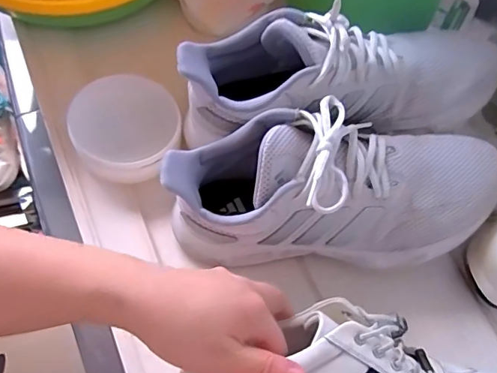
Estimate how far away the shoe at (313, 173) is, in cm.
37.6
